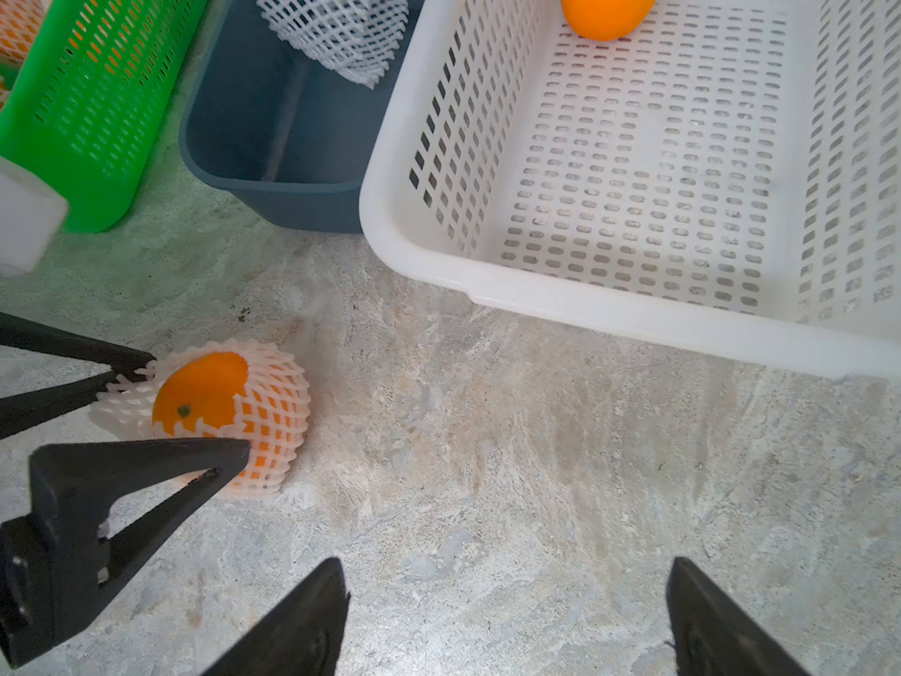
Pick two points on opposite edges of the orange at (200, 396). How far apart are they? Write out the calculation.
Actual size ≈ 3.7 cm
Edges: (194, 361), (205, 423)
Size in pixels = √((205 − 194)² + (423 − 361)²) = 63 px
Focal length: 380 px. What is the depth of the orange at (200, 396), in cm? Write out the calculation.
Distance from the camera = focal length × actual size / size in pixels = 380 × 3.7 / 63 = 22.3 cm
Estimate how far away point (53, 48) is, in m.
0.246
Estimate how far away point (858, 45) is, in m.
0.232
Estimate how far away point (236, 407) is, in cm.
22.1
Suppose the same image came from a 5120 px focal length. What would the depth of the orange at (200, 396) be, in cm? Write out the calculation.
Distance from the camera = focal length × actual size / size in pixels = 5120 × 3.7 / 63 = 300.7 cm
